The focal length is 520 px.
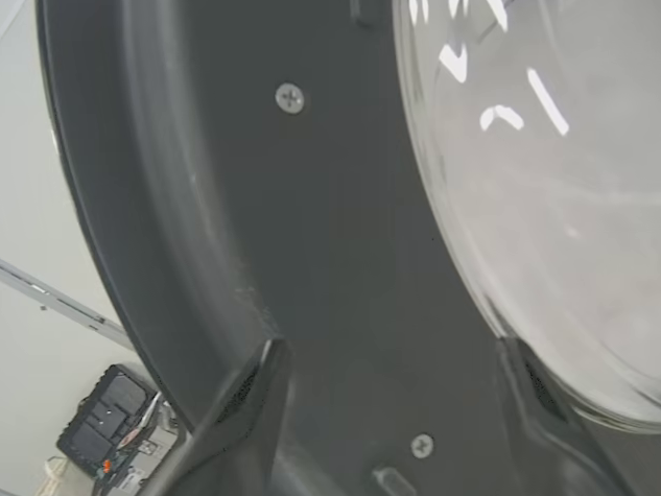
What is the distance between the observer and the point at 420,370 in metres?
0.154

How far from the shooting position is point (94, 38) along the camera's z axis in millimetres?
130

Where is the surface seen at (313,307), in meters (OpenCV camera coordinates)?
(-0.005, 0.016, 0.141)

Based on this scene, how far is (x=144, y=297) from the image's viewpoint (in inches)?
5.28

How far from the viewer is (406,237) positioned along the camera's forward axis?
5.92 inches

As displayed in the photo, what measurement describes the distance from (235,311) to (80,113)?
6.0 centimetres

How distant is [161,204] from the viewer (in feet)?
0.439

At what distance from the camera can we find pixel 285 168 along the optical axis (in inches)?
5.42

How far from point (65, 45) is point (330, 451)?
0.123 metres

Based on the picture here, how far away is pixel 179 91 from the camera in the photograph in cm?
13.1

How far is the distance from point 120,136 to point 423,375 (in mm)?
105

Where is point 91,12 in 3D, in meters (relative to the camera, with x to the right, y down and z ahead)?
(-0.056, -0.055, 0.129)

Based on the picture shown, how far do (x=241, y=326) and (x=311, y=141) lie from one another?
52 mm

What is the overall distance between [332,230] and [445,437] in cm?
7.4

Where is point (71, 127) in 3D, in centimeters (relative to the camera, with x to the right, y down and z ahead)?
(-6.1, -2.8, 13.1)

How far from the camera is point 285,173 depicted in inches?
5.42

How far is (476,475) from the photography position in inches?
6.30

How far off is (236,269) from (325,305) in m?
0.026
